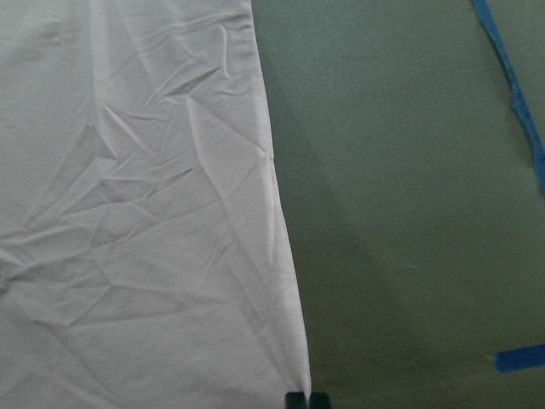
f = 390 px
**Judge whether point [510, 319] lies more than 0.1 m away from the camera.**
yes

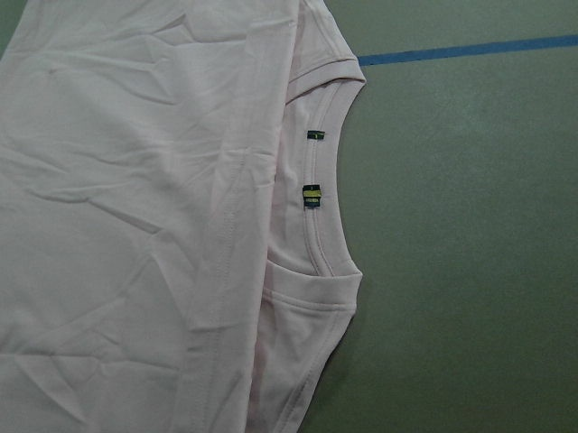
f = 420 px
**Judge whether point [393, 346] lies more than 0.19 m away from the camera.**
yes

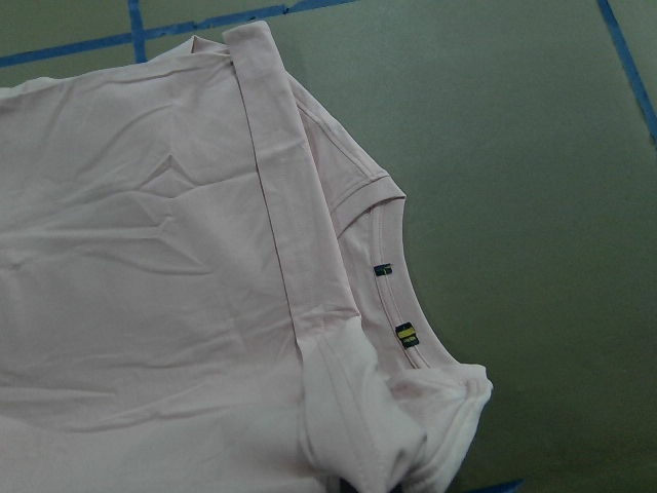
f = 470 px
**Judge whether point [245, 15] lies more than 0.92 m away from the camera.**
no

